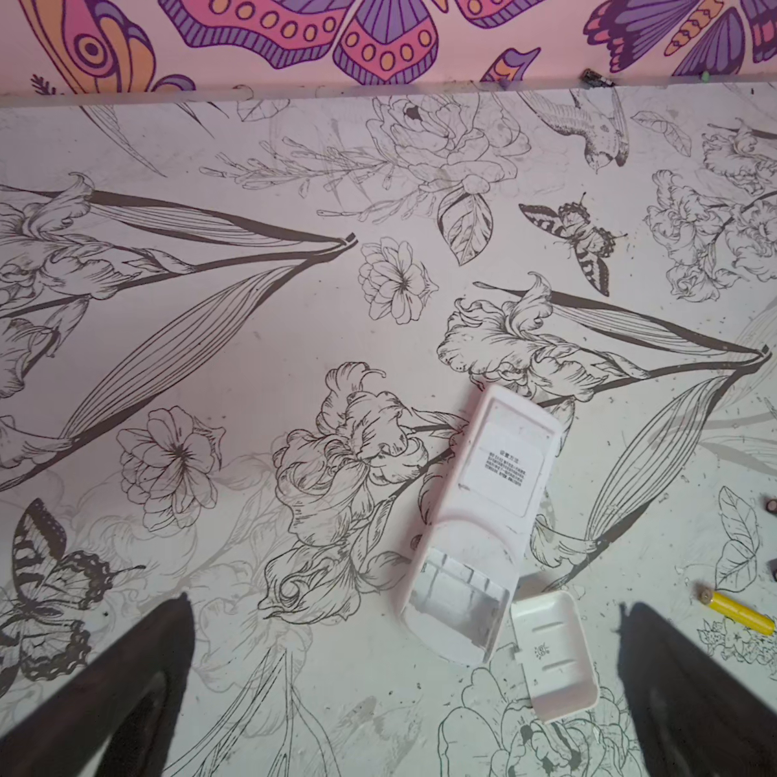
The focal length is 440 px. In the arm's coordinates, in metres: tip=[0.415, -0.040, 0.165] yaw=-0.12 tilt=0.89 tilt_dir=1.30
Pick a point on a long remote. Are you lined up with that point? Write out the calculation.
Long remote: pixel (484, 525)
Going straight down, the gripper lands at: (346, 604)
Gap right in the picture ~ 0.074 m
Gap up in the picture ~ 0.036 m
Picture right, in the arm's axes = (cos(yaw), sin(yaw)) = (cos(-0.12), sin(-0.12)) = (0.993, -0.120)
Picture up, in the arm's axes = (-sin(yaw), cos(yaw)) = (0.120, 0.993)
Move = gap right * picture right + gap up * picture up = 0.074 * (0.993, -0.120) + 0.036 * (0.120, 0.993) = (0.078, 0.027) m
Goal = tip + move = (0.415, -0.040) + (0.078, 0.027) = (0.493, -0.013) m
Distance to move = sqrt(0.078**2 + 0.027**2) = 0.083 m
Lined up (within 0.02 m)? 0.083 >= 0.02, so no
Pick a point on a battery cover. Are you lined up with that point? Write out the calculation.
Battery cover: pixel (552, 656)
Going straight down, the gripper lands at: (346, 604)
Gap right in the picture ~ 0.116 m
Gap up in the picture ~ -0.027 m
Picture right, in the arm's axes = (cos(yaw), sin(yaw)) = (cos(-0.12), sin(-0.12)) = (0.993, -0.120)
Picture up, in the arm's axes = (-sin(yaw), cos(yaw)) = (0.120, 0.993)
Move = gap right * picture right + gap up * picture up = 0.116 * (0.993, -0.120) + (-0.027) * (0.120, 0.993) = (0.112, -0.041) m
Goal = tip + move = (0.415, -0.040) + (0.112, -0.041) = (0.527, -0.081) m
Distance to move = sqrt(0.112**2 + (-0.041)**2) = 0.119 m
Lined up (within 0.02 m)? 0.119 >= 0.02, so no
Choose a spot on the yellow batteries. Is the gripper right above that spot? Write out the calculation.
Yellow batteries: pixel (737, 610)
Going straight down, the gripper lands at: (346, 604)
Gap right in the picture ~ 0.235 m
Gap up in the picture ~ -0.008 m
Picture right, in the arm's axes = (cos(yaw), sin(yaw)) = (cos(-0.12), sin(-0.12)) = (0.993, -0.120)
Picture up, in the arm's axes = (-sin(yaw), cos(yaw)) = (0.120, 0.993)
Move = gap right * picture right + gap up * picture up = 0.235 * (0.993, -0.120) + (-0.008) * (0.120, 0.993) = (0.232, -0.036) m
Goal = tip + move = (0.415, -0.040) + (0.232, -0.036) = (0.647, -0.076) m
Distance to move = sqrt(0.232**2 + (-0.036)**2) = 0.235 m
Lined up (within 0.02 m)? 0.235 >= 0.02, so no
